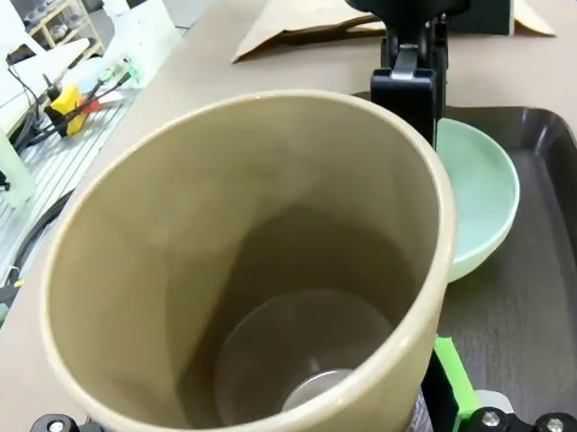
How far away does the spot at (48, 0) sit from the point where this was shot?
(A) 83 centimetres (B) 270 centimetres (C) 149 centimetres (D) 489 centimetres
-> B
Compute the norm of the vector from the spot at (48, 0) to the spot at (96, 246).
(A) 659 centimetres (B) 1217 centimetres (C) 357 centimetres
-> C
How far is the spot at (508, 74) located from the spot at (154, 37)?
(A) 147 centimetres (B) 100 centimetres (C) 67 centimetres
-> C
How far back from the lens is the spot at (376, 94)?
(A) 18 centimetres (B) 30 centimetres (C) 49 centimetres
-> A
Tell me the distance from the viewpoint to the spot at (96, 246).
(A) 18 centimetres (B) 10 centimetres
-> B
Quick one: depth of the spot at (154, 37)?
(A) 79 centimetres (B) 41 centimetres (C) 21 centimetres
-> A
